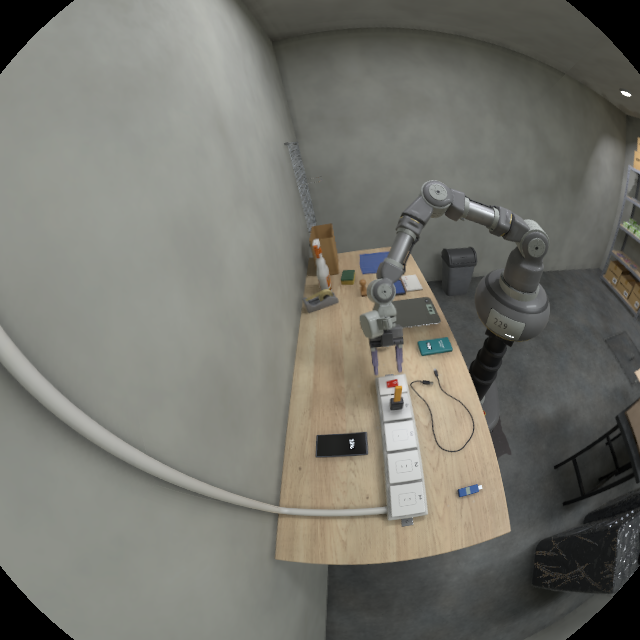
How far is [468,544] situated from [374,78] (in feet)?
8.52

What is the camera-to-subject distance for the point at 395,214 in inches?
79.88

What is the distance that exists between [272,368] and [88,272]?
555mm

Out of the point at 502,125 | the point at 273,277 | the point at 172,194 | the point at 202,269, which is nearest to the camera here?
the point at 172,194

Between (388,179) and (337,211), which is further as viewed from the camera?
(337,211)

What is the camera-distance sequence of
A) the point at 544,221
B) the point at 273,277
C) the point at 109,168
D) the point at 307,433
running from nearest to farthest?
the point at 109,168, the point at 307,433, the point at 273,277, the point at 544,221

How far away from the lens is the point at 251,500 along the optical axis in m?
0.38

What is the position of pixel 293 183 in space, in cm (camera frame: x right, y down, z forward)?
(-15.9, -81.9, 129.7)

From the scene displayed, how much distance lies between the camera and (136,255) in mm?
239

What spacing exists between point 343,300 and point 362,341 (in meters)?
0.27

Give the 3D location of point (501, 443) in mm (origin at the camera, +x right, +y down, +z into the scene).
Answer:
(1193, 812, 1138)

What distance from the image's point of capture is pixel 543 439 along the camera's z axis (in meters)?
1.02

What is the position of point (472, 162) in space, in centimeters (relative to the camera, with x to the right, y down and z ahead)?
(138.9, -143.4, 157.9)

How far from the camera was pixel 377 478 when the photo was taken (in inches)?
21.23

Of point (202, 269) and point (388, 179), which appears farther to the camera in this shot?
point (388, 179)

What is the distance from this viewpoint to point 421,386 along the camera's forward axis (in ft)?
2.35

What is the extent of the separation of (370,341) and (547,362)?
198.6cm

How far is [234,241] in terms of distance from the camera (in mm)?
526

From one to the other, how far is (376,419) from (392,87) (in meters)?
2.25

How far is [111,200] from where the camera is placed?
18.8 cm

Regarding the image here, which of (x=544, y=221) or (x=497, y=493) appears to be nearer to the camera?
(x=497, y=493)

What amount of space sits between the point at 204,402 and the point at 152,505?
191 millimetres

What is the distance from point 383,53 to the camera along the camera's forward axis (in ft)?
3.35
